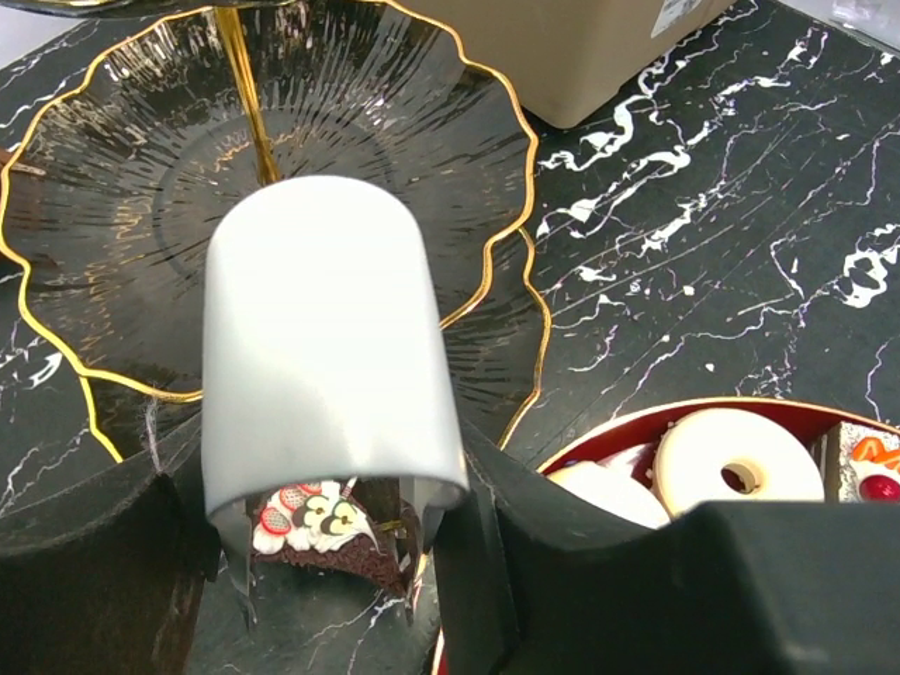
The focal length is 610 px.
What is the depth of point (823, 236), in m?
0.36
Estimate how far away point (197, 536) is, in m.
0.10
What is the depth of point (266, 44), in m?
0.27
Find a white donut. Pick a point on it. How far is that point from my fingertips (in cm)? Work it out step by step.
Where the fingertips would meet: pixel (327, 416), depth ≈ 14.9 cm
White donut: pixel (720, 439), depth ≈ 28.0 cm
Forward = object depth - fingertip depth = 28.0 - 14.9 = 13.1 cm
Right of the fingertips ≈ 17.5 cm
Down from the fingertips ≈ 2.7 cm
Total distance = √(forward² + right² + down²) = √(13.1² + 17.5² + 2.7²) = 22.0 cm
